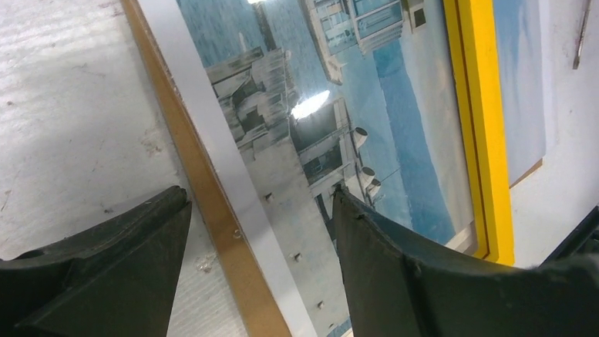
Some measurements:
Query: What distance separates the wood strip at <264, 321> from the camera in m?
Result: ~0.183 m
